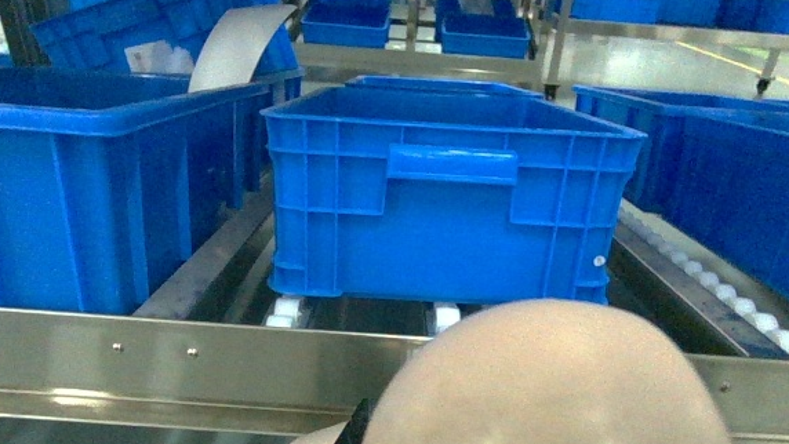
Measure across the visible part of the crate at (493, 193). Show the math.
Physical size: about 28.8 cm
Opposite edges: (275, 183), (620, 199)
Size in pixels = sqrt((620 - 275)^2 + (199 - 183)^2) = 345 px
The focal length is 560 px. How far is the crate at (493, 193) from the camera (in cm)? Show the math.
Depth = focal length * physical size / size in pixels = 560 * 28.8 / 345 = 46.7 cm
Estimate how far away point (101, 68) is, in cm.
87.2
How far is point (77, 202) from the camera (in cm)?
39.4
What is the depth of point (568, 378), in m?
0.076
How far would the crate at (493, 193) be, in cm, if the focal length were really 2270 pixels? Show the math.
Depth = focal length * physical size / size in pixels = 2270 * 28.8 / 345 = 189.5 cm
